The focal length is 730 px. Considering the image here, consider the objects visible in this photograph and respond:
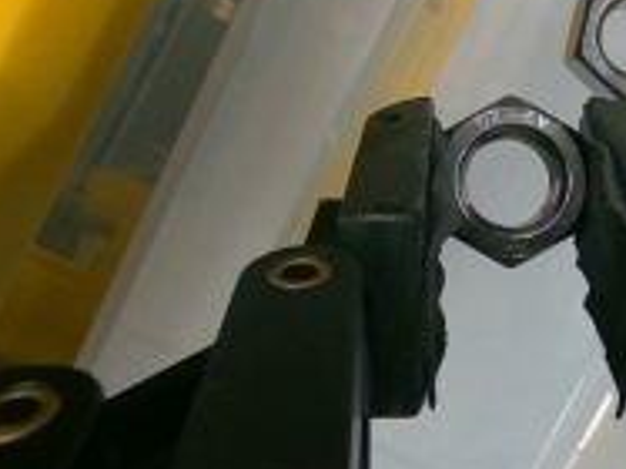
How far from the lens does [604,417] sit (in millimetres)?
348

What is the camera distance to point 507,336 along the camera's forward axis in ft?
1.158

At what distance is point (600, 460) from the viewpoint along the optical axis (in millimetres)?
351

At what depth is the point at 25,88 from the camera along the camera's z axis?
0.166 ft

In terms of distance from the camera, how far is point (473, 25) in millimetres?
338

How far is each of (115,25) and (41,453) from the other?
0.034m

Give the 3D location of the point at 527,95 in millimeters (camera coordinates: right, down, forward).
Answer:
(103, -67, 337)

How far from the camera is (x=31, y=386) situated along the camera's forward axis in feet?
0.234

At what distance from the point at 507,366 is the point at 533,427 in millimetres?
34

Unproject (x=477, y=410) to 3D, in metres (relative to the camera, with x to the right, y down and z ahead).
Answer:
(0.082, 0.088, 0.360)

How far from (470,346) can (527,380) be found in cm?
3.3

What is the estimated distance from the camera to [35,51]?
0.050 metres

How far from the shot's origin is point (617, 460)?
0.350 metres

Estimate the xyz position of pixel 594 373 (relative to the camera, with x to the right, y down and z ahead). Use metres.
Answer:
(0.140, 0.070, 0.347)

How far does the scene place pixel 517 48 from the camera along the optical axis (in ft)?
1.099
